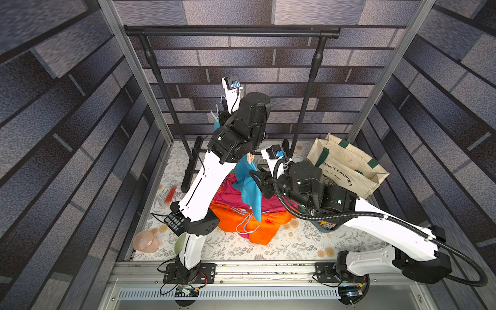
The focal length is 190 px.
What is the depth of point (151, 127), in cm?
106.1
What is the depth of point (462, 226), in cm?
60.0
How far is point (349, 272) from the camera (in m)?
0.635
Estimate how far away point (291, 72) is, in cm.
94.3
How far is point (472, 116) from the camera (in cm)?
56.4
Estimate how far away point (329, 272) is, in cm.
75.0
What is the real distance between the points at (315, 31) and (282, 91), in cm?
45.1
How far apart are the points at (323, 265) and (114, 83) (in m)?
1.133
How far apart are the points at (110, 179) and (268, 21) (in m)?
0.906
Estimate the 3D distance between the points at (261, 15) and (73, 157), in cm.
84.9
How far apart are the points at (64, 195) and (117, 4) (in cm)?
72.8
